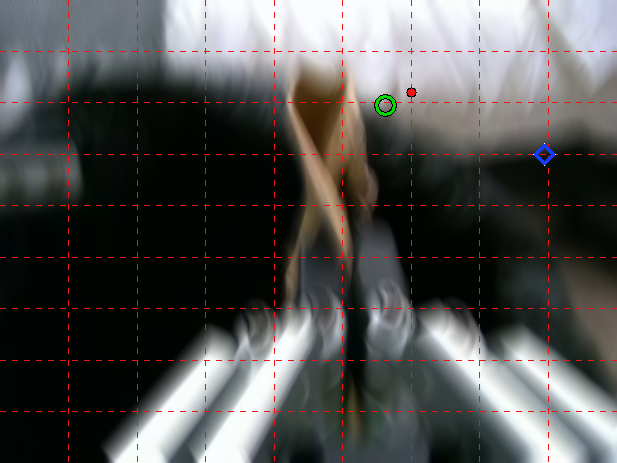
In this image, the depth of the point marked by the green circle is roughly 545 mm.
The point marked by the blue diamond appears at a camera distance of 780 mm.
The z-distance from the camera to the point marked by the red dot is 561 mm.
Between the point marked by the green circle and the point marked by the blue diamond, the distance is 516 mm.
